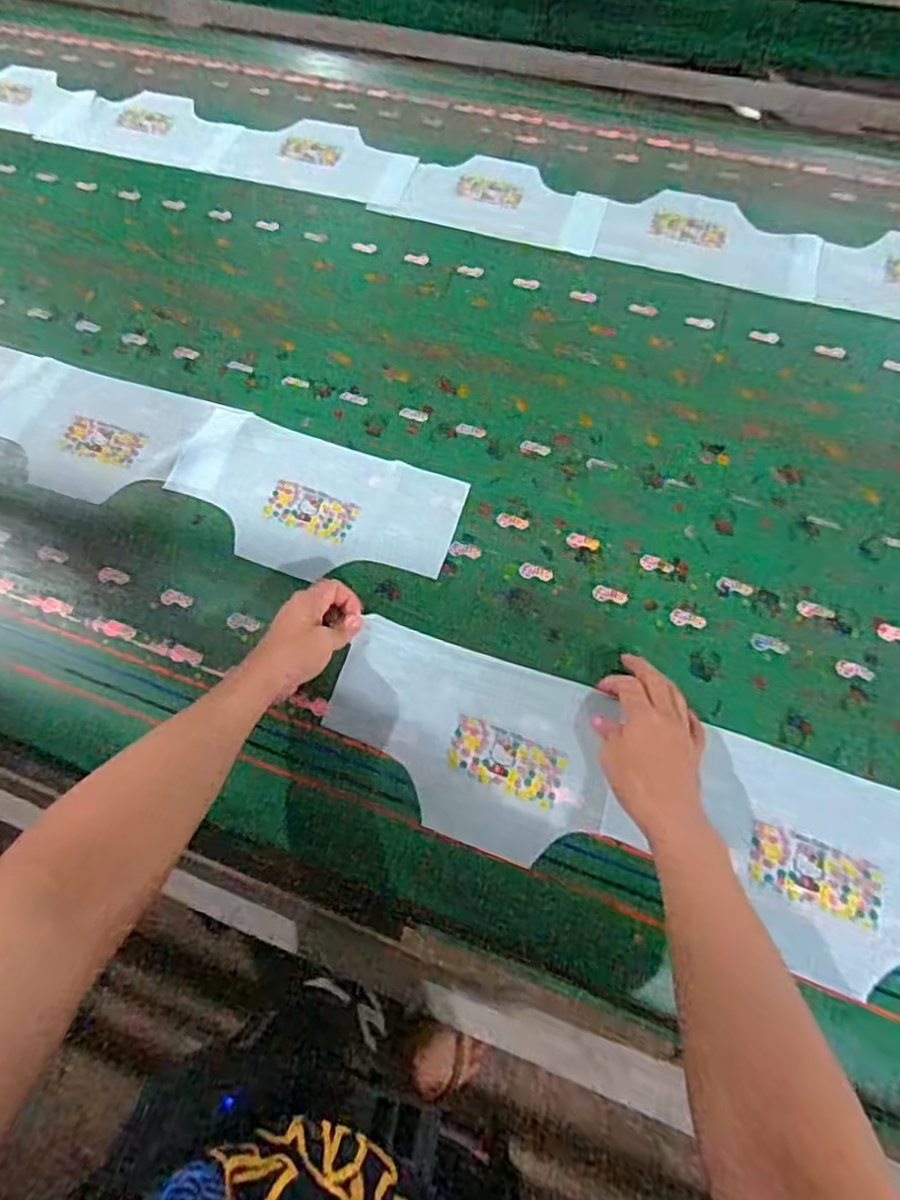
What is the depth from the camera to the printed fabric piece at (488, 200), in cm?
99.4
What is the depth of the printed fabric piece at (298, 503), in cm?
76.6
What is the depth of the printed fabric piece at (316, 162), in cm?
105.6
